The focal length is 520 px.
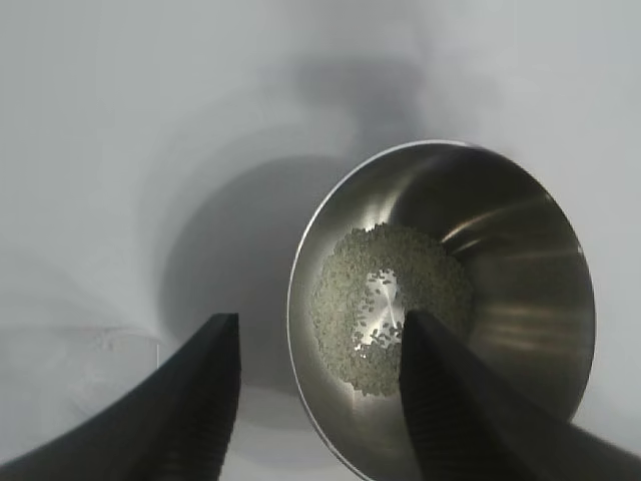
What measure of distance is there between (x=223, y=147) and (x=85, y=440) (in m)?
0.328

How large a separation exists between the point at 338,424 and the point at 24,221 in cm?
24.0

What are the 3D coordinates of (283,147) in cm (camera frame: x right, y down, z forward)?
(-3.3, -6.1, 39.9)

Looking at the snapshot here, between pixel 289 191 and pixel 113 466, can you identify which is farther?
pixel 289 191

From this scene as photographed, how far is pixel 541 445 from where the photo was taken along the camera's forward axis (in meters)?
0.069

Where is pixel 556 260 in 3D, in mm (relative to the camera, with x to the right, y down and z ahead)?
(157, 23, 356)

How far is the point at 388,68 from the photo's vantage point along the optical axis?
1.438 feet

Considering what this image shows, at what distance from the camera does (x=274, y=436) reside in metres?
0.374

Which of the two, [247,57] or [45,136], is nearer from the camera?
[45,136]

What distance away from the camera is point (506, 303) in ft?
1.258

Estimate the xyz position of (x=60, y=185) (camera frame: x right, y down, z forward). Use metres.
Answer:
(-0.176, -0.027, 0.345)

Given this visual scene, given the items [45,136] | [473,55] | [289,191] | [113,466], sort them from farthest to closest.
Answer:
[473,55]
[289,191]
[45,136]
[113,466]

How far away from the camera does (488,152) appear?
0.342 metres

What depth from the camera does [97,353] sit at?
342 mm

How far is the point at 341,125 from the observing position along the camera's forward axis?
0.417 metres

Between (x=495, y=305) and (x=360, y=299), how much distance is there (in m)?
0.101

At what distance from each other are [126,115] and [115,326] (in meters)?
0.145

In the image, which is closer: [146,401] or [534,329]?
[146,401]

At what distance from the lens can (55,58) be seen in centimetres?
35.3

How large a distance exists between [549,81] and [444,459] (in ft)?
1.548

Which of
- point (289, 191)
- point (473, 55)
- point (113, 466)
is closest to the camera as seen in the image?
point (113, 466)

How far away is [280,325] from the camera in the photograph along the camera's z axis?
383 mm

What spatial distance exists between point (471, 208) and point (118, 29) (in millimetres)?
284
